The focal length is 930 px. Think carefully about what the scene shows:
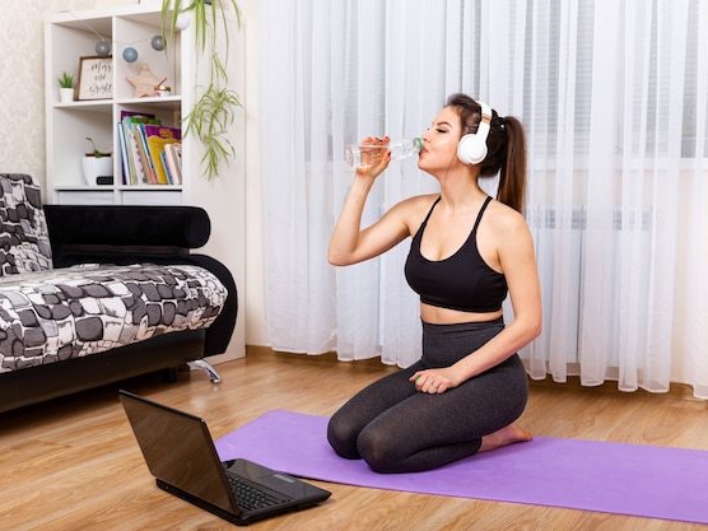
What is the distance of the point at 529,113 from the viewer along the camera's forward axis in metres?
3.17

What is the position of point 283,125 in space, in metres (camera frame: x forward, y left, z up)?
(3.62, 0.28, 0.55)

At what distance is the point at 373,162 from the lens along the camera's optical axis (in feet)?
8.03

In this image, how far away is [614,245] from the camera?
10.1 ft

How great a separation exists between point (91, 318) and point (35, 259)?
29.9 inches

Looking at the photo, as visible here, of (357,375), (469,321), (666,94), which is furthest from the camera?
(357,375)

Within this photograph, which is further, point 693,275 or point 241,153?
point 241,153

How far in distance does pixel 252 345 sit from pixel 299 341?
0.33 meters

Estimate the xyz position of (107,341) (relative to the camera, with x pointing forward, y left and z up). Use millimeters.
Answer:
(2762, 733, -227)

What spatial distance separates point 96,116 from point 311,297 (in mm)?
1282

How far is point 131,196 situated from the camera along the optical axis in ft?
12.1

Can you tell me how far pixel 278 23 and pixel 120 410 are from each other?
1.61m

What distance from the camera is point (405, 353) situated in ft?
11.2

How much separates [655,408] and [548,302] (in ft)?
1.63

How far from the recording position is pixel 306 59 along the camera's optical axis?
3.56 m

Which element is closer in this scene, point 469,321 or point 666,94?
point 469,321

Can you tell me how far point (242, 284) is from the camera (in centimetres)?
389

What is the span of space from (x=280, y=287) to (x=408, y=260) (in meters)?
1.28

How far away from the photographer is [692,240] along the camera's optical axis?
2.99 m

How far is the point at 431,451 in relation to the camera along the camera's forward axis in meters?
2.22

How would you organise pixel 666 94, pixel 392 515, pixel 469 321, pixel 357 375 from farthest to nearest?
1. pixel 357 375
2. pixel 666 94
3. pixel 469 321
4. pixel 392 515

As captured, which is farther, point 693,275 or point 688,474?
point 693,275

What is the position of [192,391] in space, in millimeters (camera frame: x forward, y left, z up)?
(3171, 550, -431)
